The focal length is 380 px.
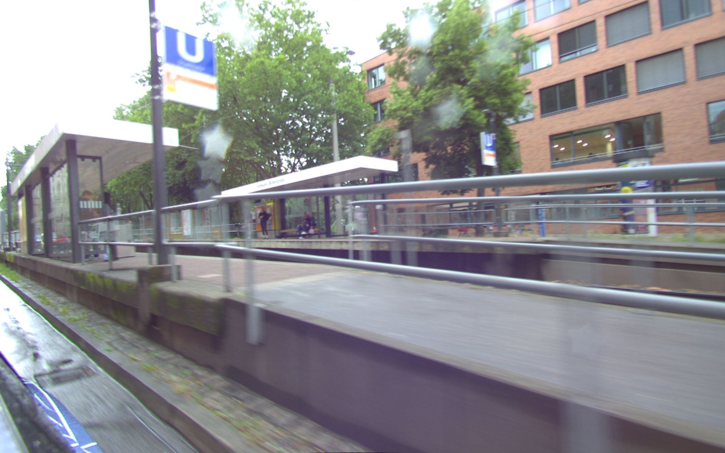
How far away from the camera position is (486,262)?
11.3 m

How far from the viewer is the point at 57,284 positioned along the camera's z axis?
879 centimetres

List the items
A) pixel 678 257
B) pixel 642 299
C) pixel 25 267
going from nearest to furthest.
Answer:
pixel 642 299
pixel 678 257
pixel 25 267

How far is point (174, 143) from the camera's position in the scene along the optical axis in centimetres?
911

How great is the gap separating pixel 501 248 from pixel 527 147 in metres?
19.2

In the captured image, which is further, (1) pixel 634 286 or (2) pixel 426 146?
(2) pixel 426 146

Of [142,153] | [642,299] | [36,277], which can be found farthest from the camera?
[36,277]

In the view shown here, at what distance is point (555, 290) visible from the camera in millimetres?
8678

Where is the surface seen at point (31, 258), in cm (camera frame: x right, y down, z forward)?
(-956, 93, 1105)

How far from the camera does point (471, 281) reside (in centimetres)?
1014

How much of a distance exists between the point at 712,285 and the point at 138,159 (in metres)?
14.0

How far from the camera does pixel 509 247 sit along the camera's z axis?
1014 cm

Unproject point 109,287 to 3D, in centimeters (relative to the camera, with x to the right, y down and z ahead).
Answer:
(-371, 90, 565)

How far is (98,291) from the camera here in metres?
5.95

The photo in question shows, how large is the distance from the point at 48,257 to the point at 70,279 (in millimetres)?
4035

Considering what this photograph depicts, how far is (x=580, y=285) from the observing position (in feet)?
27.8

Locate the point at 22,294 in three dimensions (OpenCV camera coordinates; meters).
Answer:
(-8.11, 1.64, 9.13)

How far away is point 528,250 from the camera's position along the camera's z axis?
32.1 feet

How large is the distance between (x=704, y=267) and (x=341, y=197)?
19995 millimetres

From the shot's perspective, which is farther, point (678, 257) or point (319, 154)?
point (319, 154)

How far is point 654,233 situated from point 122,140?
9775 mm

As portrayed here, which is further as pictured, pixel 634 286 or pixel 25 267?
pixel 25 267

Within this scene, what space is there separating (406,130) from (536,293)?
4932mm
